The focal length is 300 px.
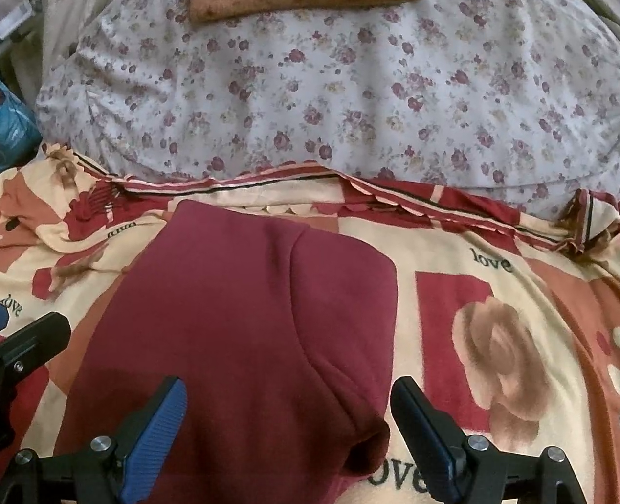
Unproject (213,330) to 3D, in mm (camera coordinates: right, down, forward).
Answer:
(-51, 41, 151)

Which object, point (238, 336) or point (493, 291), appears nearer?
point (238, 336)

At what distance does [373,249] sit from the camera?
22.1cm

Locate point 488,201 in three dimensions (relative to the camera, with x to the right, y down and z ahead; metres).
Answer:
(0.260, -0.083, 0.382)

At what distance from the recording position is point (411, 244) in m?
0.34

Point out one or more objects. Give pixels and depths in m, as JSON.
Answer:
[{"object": "cuff", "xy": [366, 448], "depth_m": 0.102}, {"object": "bedspread", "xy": [500, 257], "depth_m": 0.308}, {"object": "folded maroon garment", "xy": [232, 345], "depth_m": 0.144}]

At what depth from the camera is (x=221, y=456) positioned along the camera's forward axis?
9.8 centimetres

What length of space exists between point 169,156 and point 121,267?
242 millimetres

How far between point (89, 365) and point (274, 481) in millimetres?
114

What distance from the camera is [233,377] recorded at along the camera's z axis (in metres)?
0.13

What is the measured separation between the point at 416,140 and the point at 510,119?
0.18 metres

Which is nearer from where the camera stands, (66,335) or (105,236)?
(66,335)

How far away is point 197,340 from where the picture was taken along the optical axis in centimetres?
14.5

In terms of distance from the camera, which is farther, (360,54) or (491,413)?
(360,54)

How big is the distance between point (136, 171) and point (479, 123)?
584 mm

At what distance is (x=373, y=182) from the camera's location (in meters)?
0.41

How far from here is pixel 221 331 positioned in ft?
0.49

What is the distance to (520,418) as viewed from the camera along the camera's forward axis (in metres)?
0.16
